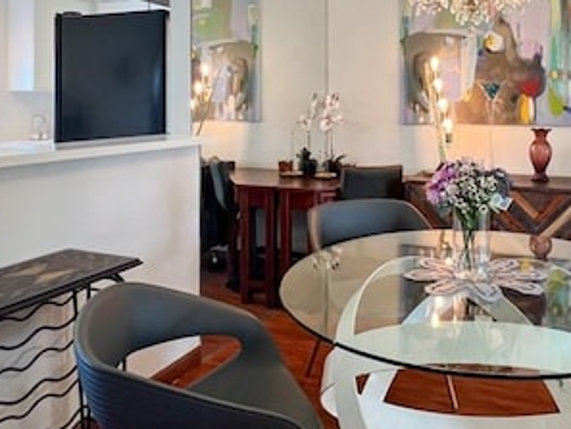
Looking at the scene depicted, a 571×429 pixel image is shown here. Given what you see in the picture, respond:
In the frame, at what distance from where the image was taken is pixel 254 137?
4521 millimetres

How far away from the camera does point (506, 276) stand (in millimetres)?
1905

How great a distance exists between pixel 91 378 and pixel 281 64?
10.8 ft

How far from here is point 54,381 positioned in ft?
7.95

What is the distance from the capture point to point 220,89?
14.7ft

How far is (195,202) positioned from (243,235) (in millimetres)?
985

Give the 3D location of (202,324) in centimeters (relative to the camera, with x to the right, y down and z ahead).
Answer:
(-23, 32, 184)

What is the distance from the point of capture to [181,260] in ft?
9.80

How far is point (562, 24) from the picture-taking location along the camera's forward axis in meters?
3.21

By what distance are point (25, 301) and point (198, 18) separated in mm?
3003

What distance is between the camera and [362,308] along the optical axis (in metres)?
1.78

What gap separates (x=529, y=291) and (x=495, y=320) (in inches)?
10.3

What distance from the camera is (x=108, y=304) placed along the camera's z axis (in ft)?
5.50

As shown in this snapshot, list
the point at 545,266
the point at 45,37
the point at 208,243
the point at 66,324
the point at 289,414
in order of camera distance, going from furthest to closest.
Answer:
the point at 45,37, the point at 208,243, the point at 66,324, the point at 545,266, the point at 289,414

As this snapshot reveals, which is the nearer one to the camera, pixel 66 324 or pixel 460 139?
pixel 66 324

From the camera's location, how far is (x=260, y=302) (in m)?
4.00

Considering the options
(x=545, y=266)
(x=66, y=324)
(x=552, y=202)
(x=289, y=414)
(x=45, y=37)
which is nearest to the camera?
(x=289, y=414)

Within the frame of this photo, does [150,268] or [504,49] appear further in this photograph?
[504,49]

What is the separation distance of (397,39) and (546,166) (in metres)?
1.44

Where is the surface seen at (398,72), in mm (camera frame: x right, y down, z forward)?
(842, -1052, 3919)

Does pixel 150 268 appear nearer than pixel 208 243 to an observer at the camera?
Yes

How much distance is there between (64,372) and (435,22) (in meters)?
2.94

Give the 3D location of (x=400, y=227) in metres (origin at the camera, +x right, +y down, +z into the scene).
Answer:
(0.59, 0.06, 2.77)
